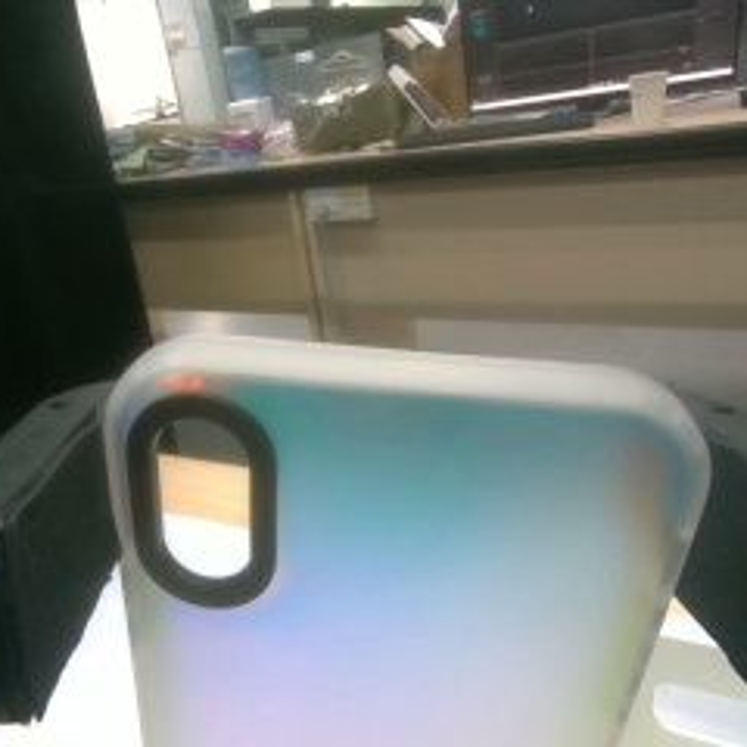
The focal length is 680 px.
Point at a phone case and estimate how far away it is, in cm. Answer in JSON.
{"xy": [480, 487], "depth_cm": 7.9}
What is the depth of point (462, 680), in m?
0.091
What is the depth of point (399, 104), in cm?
173.9
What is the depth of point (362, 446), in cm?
7.8
